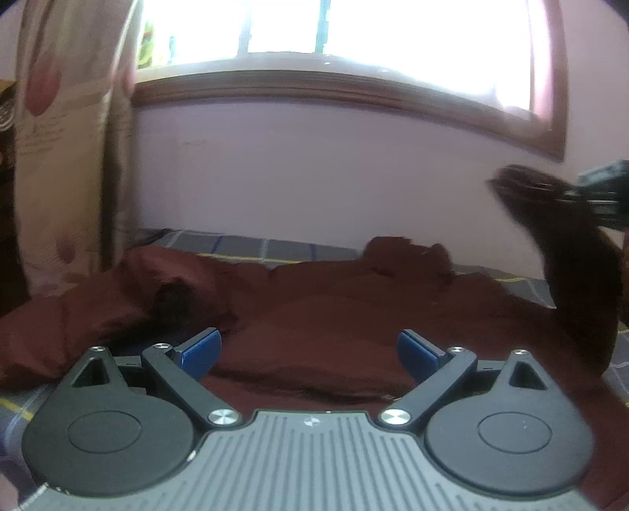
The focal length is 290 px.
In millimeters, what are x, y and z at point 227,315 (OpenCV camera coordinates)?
(-102, 61, 337)

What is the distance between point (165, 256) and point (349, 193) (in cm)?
43.4

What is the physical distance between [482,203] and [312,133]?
434 mm

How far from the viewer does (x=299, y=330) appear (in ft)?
1.144

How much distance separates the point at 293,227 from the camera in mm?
670

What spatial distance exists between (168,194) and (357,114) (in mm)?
483

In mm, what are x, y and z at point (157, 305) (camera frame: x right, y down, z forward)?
(-155, 41, 263)

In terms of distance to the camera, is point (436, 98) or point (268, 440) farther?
point (436, 98)

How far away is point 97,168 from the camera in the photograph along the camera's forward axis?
48.1 cm

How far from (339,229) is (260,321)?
36.6 centimetres

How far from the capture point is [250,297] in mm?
393

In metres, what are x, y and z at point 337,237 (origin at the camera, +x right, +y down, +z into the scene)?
(0.055, -0.061, 0.674)

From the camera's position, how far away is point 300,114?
1.893ft

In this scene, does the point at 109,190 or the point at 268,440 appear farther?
the point at 109,190

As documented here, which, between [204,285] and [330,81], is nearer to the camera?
[204,285]

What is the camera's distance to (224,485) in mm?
40

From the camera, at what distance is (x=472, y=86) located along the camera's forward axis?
56.1 centimetres

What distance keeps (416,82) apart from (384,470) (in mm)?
711

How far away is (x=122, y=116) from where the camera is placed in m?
0.512

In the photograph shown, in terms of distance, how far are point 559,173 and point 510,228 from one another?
253 millimetres

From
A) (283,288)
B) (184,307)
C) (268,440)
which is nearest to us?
(268,440)

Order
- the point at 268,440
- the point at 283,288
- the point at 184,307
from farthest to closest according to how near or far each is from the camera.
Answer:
1. the point at 283,288
2. the point at 184,307
3. the point at 268,440

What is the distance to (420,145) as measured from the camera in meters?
0.588
